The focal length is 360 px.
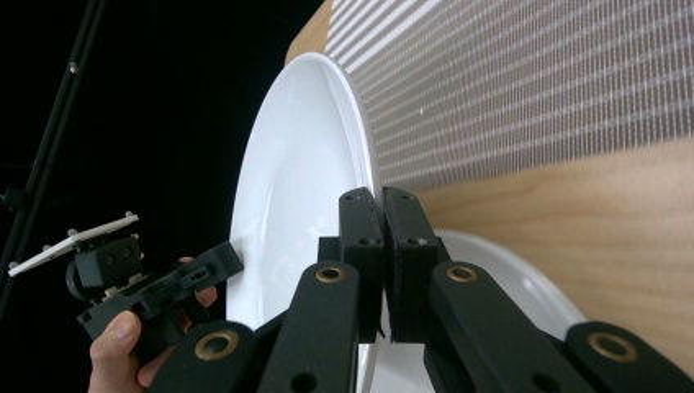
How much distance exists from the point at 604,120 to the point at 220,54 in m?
1.273

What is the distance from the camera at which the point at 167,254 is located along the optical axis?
1.148 m

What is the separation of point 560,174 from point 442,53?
0.138 metres

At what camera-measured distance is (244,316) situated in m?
0.247

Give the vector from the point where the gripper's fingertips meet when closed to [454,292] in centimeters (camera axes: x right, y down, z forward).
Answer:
(1.0, 1.1, -4.9)

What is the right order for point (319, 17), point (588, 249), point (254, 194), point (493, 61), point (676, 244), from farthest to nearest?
point (319, 17) → point (254, 194) → point (493, 61) → point (588, 249) → point (676, 244)

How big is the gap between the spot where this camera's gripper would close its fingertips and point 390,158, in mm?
183

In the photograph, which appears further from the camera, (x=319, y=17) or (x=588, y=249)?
(x=319, y=17)

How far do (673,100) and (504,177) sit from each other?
0.074 m

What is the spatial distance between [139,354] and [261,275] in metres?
0.112

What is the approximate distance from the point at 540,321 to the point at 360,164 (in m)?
0.097

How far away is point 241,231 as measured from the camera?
267 mm

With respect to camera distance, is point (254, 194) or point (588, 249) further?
point (254, 194)

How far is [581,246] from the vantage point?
0.499 feet

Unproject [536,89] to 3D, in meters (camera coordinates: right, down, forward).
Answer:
(0.100, -0.057, 0.187)

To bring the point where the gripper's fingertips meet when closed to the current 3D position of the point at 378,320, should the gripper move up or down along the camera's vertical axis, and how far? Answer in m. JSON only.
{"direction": "down", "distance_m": 0.021}

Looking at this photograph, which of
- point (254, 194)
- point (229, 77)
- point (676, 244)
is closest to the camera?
point (676, 244)

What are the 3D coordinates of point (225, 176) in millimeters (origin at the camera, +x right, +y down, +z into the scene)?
(-418, -69, 1225)

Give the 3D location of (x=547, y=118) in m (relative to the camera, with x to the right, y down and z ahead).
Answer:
(0.101, -0.039, 0.178)

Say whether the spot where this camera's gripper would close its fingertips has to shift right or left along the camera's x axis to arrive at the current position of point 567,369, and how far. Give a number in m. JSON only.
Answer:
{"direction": "right", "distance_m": 0.020}

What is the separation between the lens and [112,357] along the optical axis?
23.8cm

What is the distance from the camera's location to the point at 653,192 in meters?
0.135

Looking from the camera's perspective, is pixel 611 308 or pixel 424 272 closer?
pixel 424 272

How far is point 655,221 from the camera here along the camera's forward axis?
5.20 inches

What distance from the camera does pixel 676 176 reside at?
0.130 metres

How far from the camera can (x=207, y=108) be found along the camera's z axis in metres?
1.194

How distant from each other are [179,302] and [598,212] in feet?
0.902
